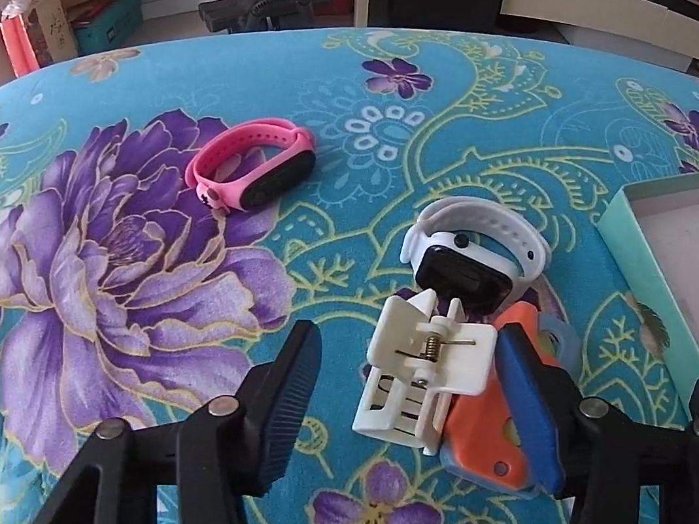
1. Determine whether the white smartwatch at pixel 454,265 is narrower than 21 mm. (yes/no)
no
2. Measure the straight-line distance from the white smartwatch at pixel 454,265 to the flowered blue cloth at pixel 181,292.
116 mm
